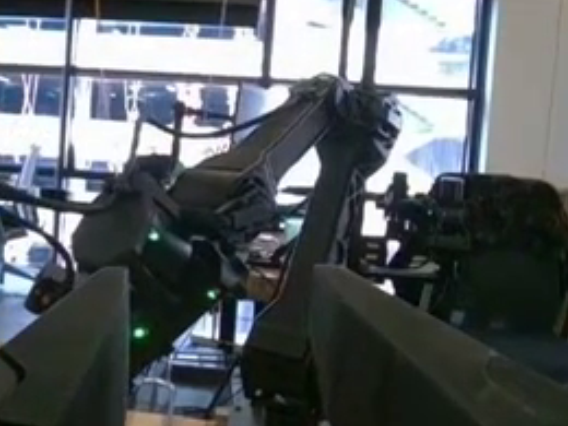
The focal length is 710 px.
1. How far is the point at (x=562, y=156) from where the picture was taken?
about 14.6 feet
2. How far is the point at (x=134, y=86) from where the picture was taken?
about 14.8 feet
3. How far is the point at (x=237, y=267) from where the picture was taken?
about 1.8 feet
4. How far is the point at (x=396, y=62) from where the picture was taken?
about 15.4 feet
